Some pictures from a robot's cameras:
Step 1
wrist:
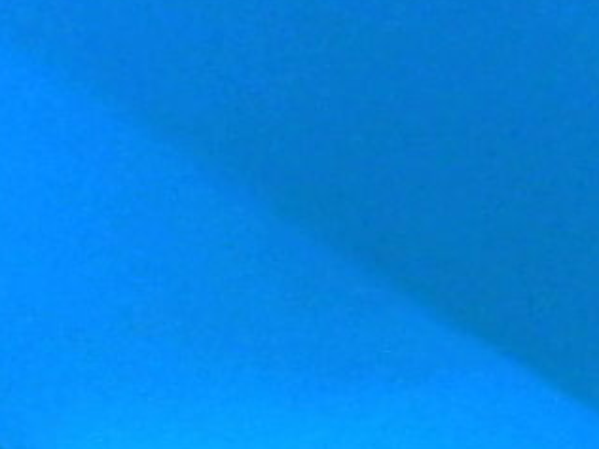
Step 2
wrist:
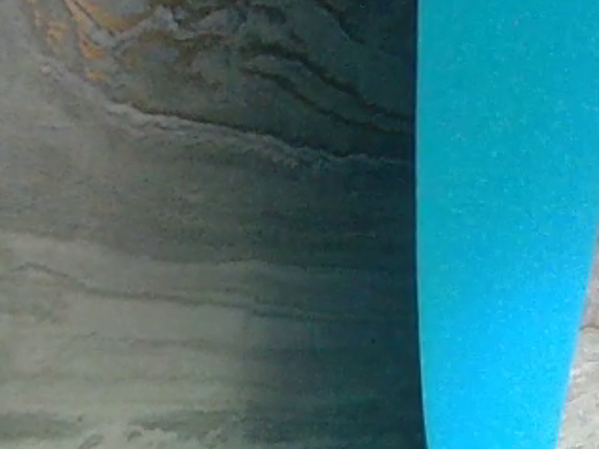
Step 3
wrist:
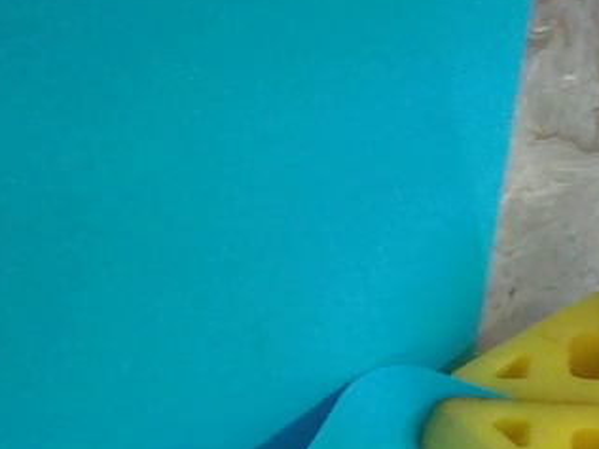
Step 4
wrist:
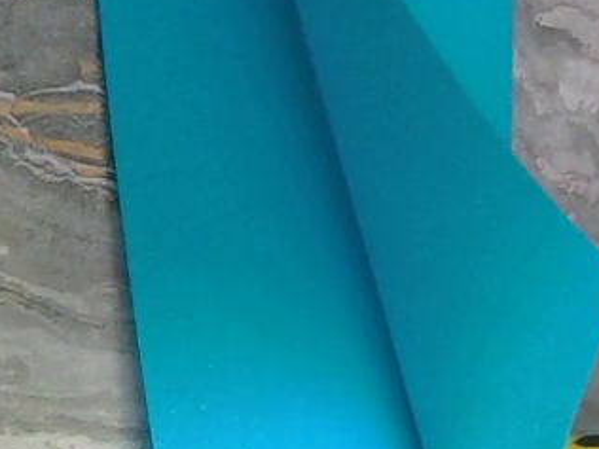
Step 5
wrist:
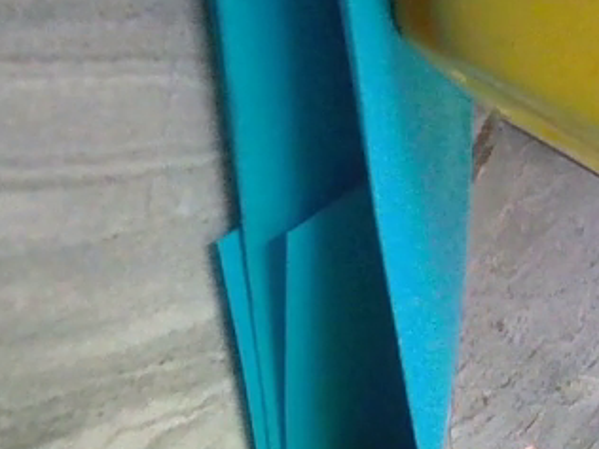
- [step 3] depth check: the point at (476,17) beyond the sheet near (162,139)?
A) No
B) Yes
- B
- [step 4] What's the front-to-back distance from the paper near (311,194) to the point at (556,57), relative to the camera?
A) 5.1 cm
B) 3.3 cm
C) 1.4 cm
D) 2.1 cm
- A
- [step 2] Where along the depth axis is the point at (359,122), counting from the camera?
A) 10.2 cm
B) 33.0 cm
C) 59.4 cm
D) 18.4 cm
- A
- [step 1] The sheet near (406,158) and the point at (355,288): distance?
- 1.5 cm.
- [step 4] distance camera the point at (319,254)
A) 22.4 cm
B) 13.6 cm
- B
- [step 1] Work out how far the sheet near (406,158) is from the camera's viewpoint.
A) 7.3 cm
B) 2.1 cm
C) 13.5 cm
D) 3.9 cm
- A
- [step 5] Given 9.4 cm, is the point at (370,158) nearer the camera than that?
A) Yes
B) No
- A
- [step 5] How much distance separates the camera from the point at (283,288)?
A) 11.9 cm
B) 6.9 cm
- B
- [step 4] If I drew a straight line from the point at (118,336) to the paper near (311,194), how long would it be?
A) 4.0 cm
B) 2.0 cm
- A
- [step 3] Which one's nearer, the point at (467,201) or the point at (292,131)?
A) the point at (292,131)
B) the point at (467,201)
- A
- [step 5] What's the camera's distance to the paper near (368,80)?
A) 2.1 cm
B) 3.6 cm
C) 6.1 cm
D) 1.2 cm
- C
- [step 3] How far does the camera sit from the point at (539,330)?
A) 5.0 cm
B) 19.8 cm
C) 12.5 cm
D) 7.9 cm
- C
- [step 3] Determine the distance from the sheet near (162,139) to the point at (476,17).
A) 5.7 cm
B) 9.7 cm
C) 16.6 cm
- A
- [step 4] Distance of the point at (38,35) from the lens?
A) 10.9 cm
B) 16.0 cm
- A
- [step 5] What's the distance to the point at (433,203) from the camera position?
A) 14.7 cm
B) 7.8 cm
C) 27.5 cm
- B
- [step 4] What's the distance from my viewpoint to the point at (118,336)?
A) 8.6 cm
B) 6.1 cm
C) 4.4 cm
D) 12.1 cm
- D
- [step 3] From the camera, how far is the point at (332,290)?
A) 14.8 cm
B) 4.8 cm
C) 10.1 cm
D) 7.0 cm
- C
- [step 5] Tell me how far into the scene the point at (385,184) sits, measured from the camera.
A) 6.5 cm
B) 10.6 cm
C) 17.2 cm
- A
